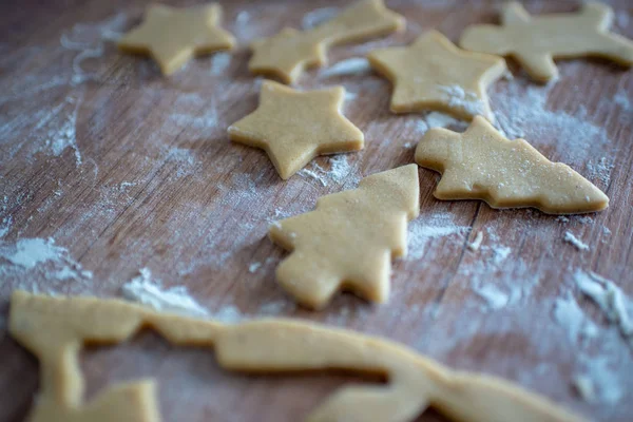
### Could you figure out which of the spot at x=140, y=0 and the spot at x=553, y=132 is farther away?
The spot at x=140, y=0.

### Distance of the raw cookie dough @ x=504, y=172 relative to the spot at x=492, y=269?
Approx. 4.2 cm.

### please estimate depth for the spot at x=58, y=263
Approx. 31.2 cm.

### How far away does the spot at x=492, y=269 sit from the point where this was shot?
Approx. 30.7 cm.

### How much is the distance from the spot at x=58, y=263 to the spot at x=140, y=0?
Approx. 17.9 cm.

